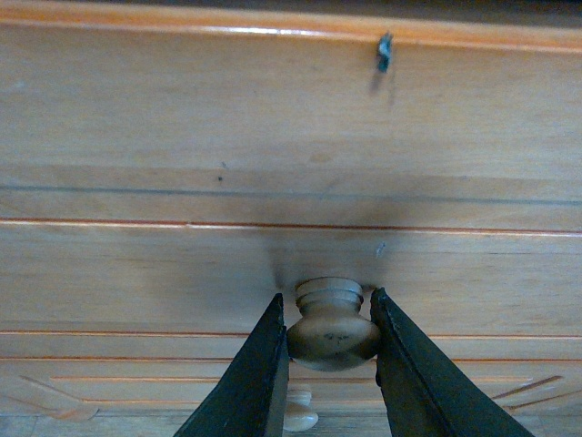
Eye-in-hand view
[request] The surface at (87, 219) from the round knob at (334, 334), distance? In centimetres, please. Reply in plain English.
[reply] A straight line from the surface at (87, 219) to the round knob at (334, 334) would be 5.7 centimetres long.
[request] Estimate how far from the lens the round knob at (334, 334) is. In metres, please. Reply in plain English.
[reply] The z-distance from the camera to the round knob at (334, 334) is 0.082 metres.
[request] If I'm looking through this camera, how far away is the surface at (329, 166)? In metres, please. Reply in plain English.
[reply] In this image, the depth of the surface at (329, 166) is roughly 0.061 metres.
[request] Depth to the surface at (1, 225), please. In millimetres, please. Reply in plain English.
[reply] From where the picture was taken, the surface at (1, 225) is about 69 millimetres away.
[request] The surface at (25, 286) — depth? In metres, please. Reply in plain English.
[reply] Looking through the camera, the surface at (25, 286) is about 0.090 metres away.
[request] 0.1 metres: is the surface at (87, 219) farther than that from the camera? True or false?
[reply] False
